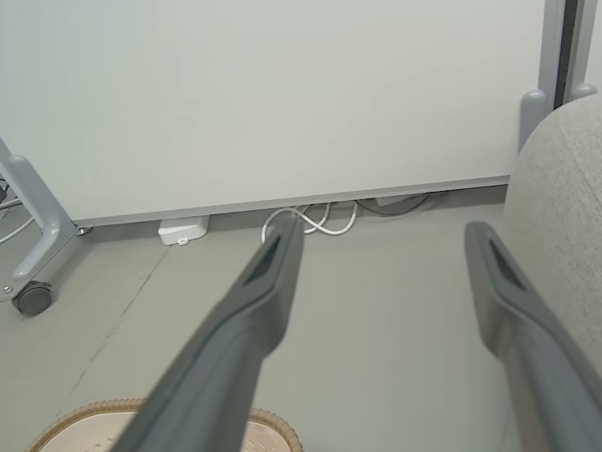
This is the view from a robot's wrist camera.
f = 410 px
How far does pixel (278, 49) lie from the point of view of this shot (meters)? 0.641 m
For pixel (219, 155) and pixel (295, 351), whose distance to the camera is larger? pixel (219, 155)
Along the viewing direction, how far away is pixel (262, 211) (meters)? 0.957 m
What margin of depth does pixel (221, 276) have over pixel (563, 274) (meters)? 0.563 m
If you measured straight from pixel (295, 351) to pixel (219, 155) with a ruler, what would you get (meters)? 0.380 m
Estimate depth: pixel (300, 398). Use meters. 0.576 m
